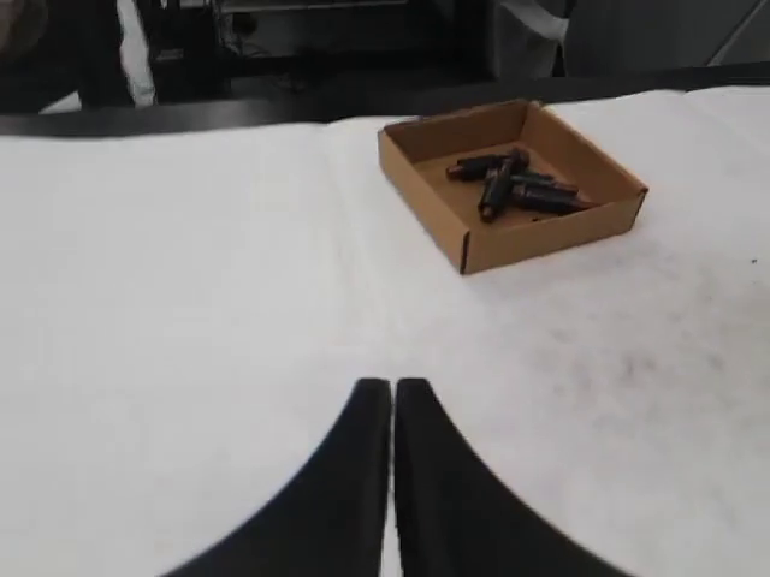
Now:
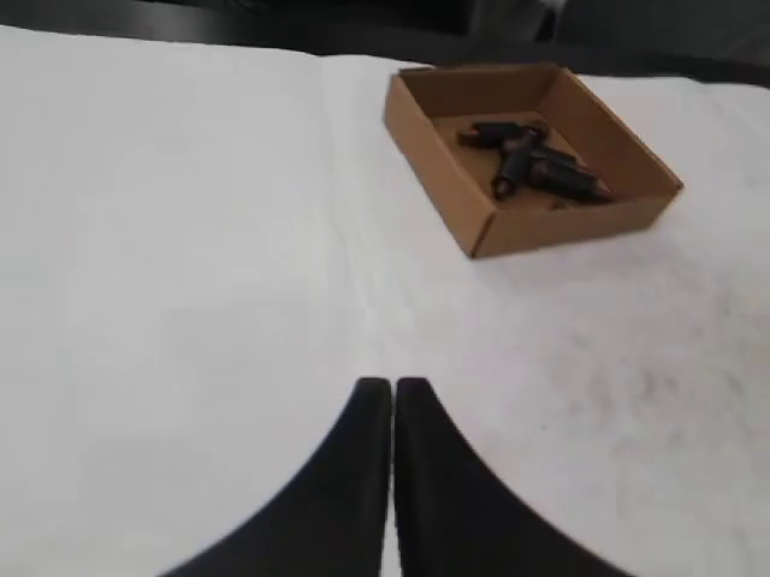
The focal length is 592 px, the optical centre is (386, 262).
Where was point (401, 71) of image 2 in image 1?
[385, 128]
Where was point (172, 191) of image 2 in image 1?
[203, 252]
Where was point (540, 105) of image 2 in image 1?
[522, 135]
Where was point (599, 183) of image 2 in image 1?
[579, 195]
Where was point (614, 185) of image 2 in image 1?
[593, 196]
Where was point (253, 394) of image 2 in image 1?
[277, 407]
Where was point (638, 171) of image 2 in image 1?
[610, 181]
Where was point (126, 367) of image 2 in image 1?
[174, 395]
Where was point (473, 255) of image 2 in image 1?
[463, 272]
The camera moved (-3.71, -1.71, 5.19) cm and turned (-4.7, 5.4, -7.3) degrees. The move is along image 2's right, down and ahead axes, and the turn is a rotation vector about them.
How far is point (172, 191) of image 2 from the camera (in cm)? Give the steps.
In image 1: (203, 252)
Lens distortion: small
Without the rotation = (203, 252) rotated by (4.7, -5.4, 7.3) degrees = (145, 174)
Shift in x = 145 − 172 = -27 px
Pixels from centre = 145 − 386 = -241 px
Depth = (focal length × move right − pixels from centre × move ahead) ÷ shift = (592 × (-3.71) − (-241) × 5.19) ÷ (-27) = (-2196.32 − (-1250.79)) ÷ (-27) = -945.53 ÷ (-27) = 35.0 cm
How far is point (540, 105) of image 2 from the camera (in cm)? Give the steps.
In image 1: (522, 135)
Lens distortion: small
Without the rotation = (522, 135) rotated by (4.7, -5.4, 7.3) degrees = (485, 101)
Shift in x = 485 − 540 = -55 px
Pixels from centre = 485 − 386 = 99 px
Depth = (focal length × move right − pixels from centre × move ahead) ÷ shift = (592 × (-3.71) − 99 × 5.19) ÷ (-55) = (-2196.32 − 513.81) ÷ (-55) = -2710.13 ÷ (-55) = 49.3 cm
